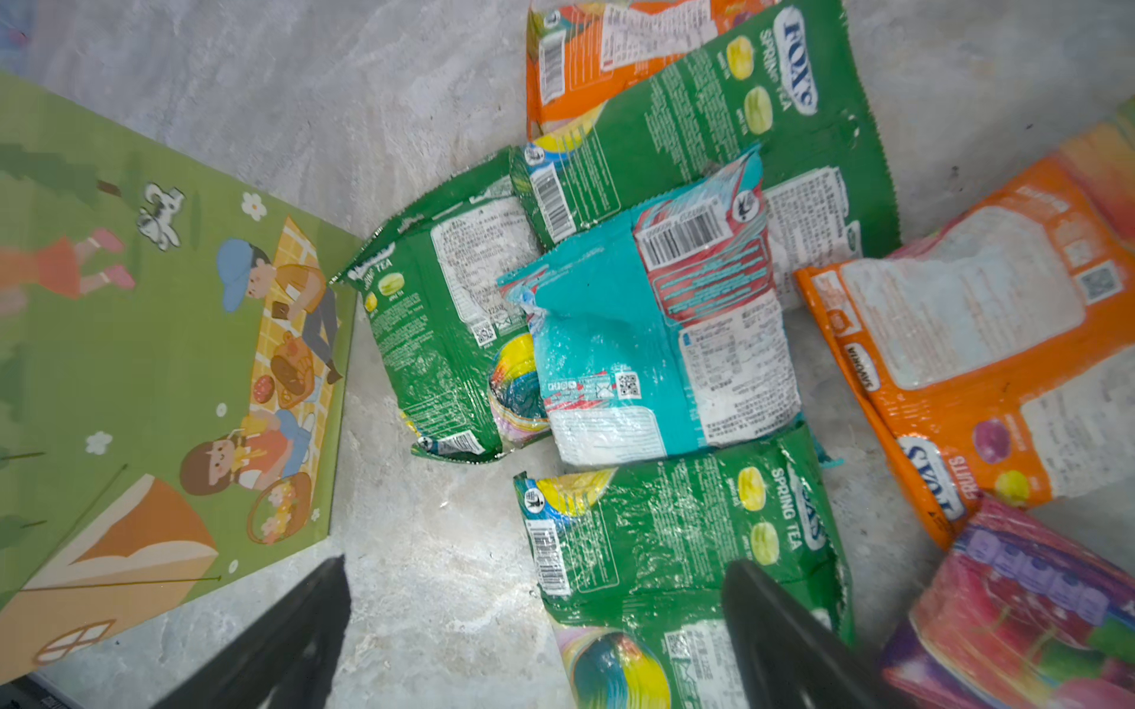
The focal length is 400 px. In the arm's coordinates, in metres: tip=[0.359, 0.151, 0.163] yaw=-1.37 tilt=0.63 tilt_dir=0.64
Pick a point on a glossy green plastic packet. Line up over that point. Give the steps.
Glossy green plastic packet: at (640, 533)
Spot straight below the gripper: (597, 483)
Error right in the picture ~ 0.020 m
Error up in the picture ~ -0.022 m
Picture right, in the arm's axes = (cos(yaw), sin(yaw)) = (cos(-1.37), sin(-1.37)) = (0.199, -0.980)
Picture up, in the arm's axes = (-sin(yaw), cos(yaw)) = (0.980, 0.199)
Move = error right * picture right + error up * picture up = 0.020 * (0.199, -0.980) + (-0.022) * (0.980, 0.199) = (-0.018, -0.024) m
Goal = tip + move = (0.359, 0.151) + (-0.018, -0.024) = (0.341, 0.127) m
Length of the move = sqrt((-0.018)**2 + (-0.024)**2) = 0.030 m
Lined up to begin with (within 0.02 m)? 0.030 >= 0.02, so no
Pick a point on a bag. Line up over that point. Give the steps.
Bag: at (979, 333)
Spot straight below the gripper: (597, 483)
Error right in the picture ~ 0.152 m
Error up in the picture ~ 0.063 m
Picture right, in the arm's axes = (cos(yaw), sin(yaw)) = (cos(-1.37), sin(-1.37)) = (0.199, -0.980)
Picture up, in the arm's axes = (-sin(yaw), cos(yaw)) = (0.980, 0.199)
Move = error right * picture right + error up * picture up = 0.152 * (0.199, -0.980) + 0.063 * (0.980, 0.199) = (0.092, -0.136) m
Goal = tip + move = (0.359, 0.151) + (0.092, -0.136) = (0.451, 0.015) m
Length of the move = sqrt(0.092**2 + (-0.136)**2) = 0.164 m
Lined up to begin with (within 0.02 m)? 0.164 >= 0.02, so no
